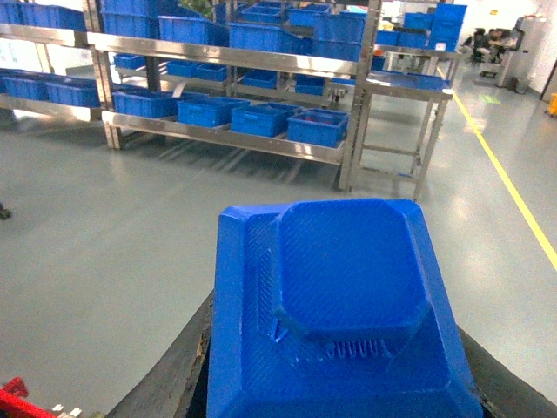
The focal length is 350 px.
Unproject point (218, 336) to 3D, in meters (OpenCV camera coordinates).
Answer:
(-0.013, 0.022, 0.065)

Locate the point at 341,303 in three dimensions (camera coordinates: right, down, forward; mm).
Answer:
(9, 15, 60)

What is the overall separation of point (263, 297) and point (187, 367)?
2.0 cm

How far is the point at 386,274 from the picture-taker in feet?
0.21

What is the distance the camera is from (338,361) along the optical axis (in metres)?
0.06

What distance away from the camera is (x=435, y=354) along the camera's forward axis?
6.3 cm

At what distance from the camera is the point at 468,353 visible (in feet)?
0.23

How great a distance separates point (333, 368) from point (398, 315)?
0.047 feet

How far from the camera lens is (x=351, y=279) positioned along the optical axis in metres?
0.06

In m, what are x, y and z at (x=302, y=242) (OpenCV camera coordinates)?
(0.003, 0.005, 0.065)

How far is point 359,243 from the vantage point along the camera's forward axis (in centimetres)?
6.6

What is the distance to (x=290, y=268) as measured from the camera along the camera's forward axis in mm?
62

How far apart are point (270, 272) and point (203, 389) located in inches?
0.98

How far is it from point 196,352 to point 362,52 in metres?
2.29

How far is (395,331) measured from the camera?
59 mm

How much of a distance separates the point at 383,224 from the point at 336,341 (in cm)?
2.4

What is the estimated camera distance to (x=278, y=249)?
6.4 centimetres
